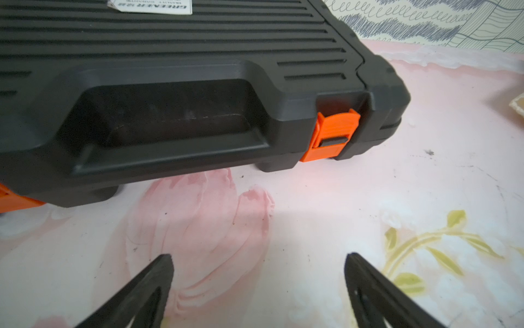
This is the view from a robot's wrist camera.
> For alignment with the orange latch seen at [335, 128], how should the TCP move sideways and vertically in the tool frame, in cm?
Right 5.7 cm, then up 4.6 cm.
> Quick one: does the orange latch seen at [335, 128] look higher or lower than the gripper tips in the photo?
Higher.
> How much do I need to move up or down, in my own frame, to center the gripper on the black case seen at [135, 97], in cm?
Up 6.7 cm.
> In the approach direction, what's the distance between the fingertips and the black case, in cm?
Approximately 6.5 cm.
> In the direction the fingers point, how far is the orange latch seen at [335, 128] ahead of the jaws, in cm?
Approximately 7.0 cm.
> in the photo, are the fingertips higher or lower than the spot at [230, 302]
Higher.
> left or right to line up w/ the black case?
Left.
